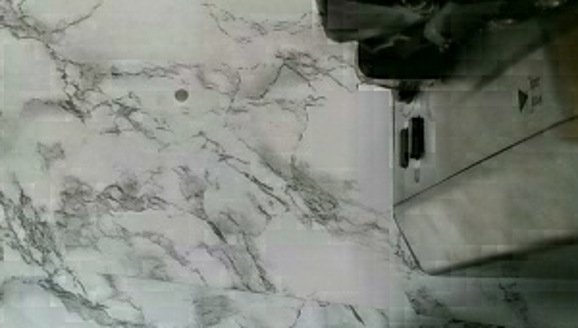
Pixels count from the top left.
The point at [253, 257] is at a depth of 27 cm.
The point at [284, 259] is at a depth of 27 cm.
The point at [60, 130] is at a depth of 27 cm.
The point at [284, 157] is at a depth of 28 cm.
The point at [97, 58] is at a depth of 28 cm.
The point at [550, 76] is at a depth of 13 cm.
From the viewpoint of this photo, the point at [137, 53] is 28 cm away.
